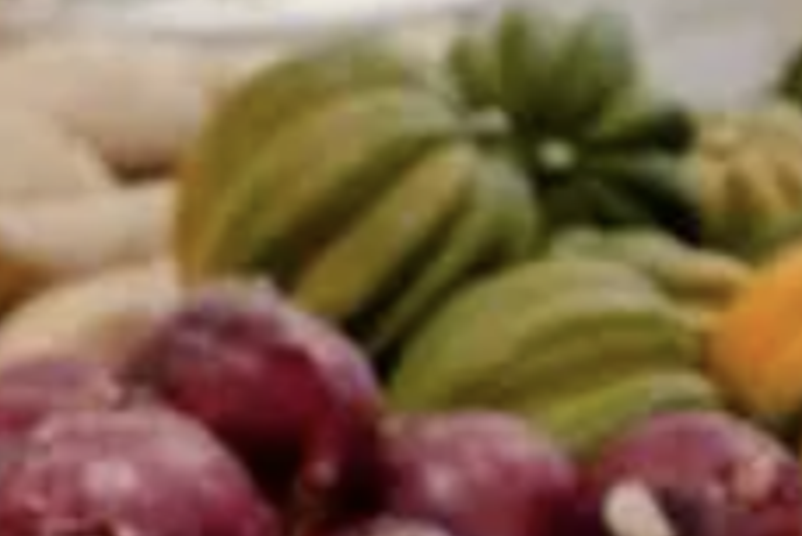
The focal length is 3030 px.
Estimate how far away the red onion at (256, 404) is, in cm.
112.3
